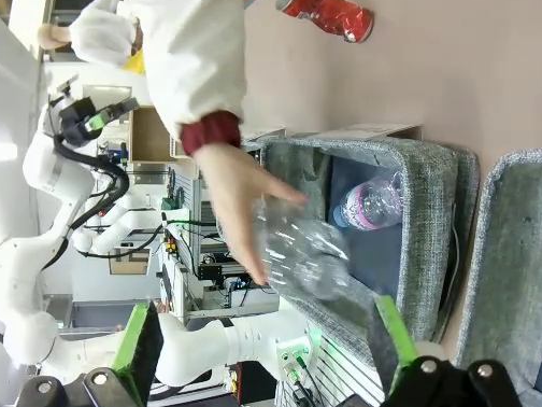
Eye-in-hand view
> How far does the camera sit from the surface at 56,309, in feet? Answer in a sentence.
The range from the camera to the surface at 56,309 is 15.1 ft.
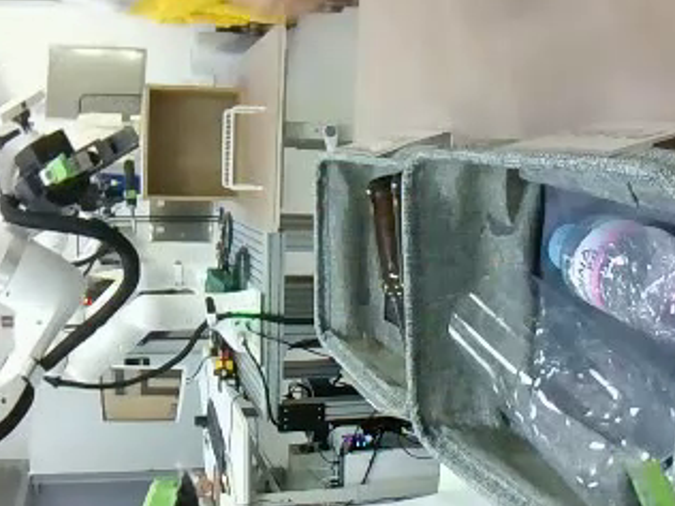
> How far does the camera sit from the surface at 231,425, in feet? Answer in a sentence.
The range from the camera to the surface at 231,425 is 9.1 ft.
